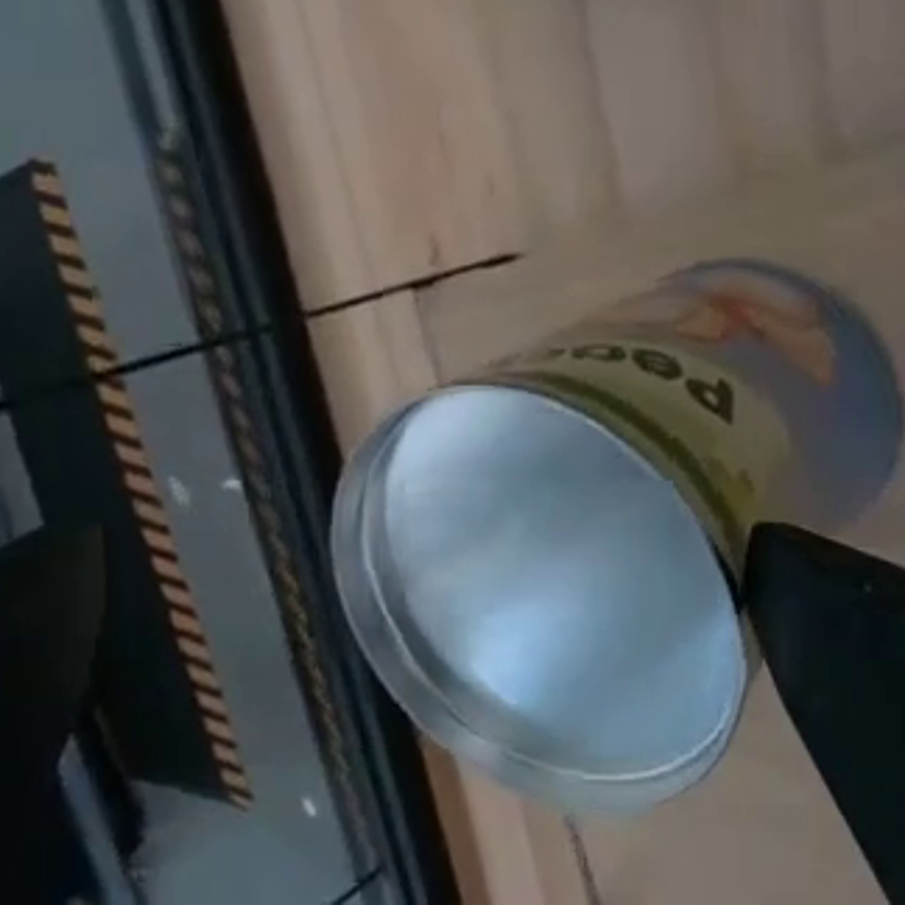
Q: How far should you strafe to line up with the can located at (557, 495)? In mm, please.
A: 14 mm to the right
Q: How far should the fingers shift up or down, in the wrist frame, to be in line with the can located at (557, 495)? In mm, please.
A: 5 mm up
